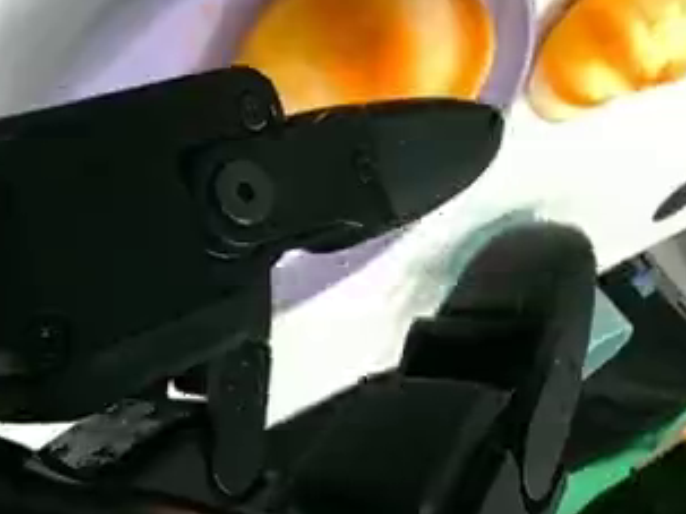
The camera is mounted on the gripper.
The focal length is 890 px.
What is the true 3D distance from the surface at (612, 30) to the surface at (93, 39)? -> 215 millimetres.
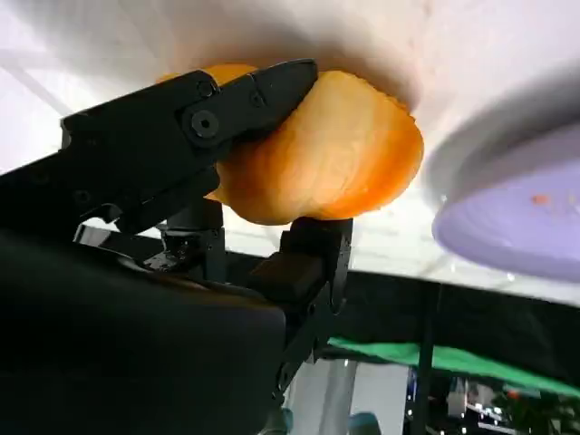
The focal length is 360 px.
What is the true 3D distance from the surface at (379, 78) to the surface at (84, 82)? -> 131 millimetres.
